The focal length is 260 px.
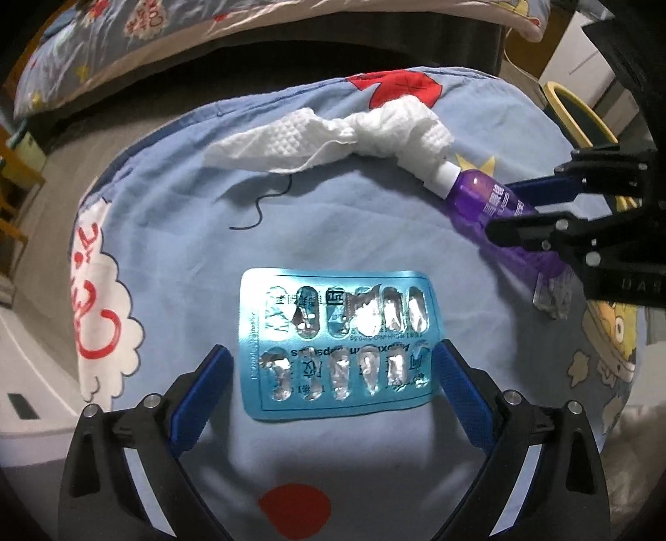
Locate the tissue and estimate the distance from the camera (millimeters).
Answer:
(333, 137), 127 millimeters

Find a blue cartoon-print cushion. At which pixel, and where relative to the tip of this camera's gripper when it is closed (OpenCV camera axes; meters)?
(187, 232), offset (-0.082, -0.059, -0.003)

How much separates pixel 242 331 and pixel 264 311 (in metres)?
0.014

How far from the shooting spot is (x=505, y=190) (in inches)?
4.61

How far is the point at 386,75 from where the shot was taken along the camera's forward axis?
6.39 inches

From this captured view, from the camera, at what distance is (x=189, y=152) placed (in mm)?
134

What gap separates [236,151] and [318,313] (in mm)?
93

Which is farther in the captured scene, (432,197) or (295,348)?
(432,197)

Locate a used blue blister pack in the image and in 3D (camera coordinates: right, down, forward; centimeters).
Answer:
[337, 341], at (0.2, 2.9, 11.1)

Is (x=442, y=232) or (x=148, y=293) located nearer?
(x=148, y=293)

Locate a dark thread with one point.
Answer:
(257, 204)

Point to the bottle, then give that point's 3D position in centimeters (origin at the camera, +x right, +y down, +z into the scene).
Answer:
(478, 195), at (8.0, -4.4, 12.1)

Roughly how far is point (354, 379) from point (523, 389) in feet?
0.358

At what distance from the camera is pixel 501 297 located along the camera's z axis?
5.07 inches

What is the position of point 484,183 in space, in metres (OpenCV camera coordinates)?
(0.085, -0.052, 0.120)

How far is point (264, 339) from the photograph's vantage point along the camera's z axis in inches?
4.31

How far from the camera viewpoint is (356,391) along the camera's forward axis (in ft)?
0.347

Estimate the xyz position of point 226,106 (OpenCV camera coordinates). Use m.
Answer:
(-0.080, -0.127, 0.150)

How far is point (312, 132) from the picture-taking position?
0.122 metres

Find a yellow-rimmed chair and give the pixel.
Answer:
(583, 112)

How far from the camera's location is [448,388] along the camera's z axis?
92 millimetres

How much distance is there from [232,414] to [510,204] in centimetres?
18.1
